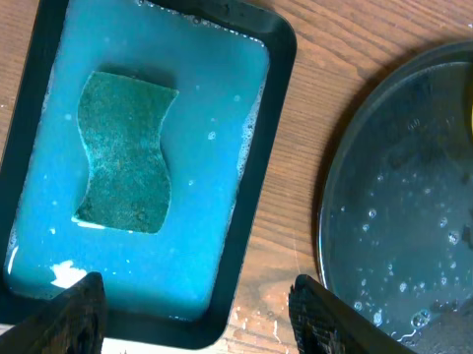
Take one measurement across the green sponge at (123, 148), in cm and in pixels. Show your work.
True size ≈ 11.4 cm
Edge pixels: (118, 228), (129, 77)
Apparent size = √((129 - 118)² + (228 - 77)²) = 151 px
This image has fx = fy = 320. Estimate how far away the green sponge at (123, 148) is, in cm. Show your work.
Depth = focal length × true size / apparent size = 320 × 11.4 / 151 = 24.2 cm
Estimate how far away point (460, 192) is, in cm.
33.0
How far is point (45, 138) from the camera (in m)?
0.25
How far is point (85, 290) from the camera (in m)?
0.08
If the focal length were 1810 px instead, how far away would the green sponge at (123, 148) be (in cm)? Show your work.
Depth = focal length × true size / apparent size = 1810 × 11.4 / 151 = 136.6 cm
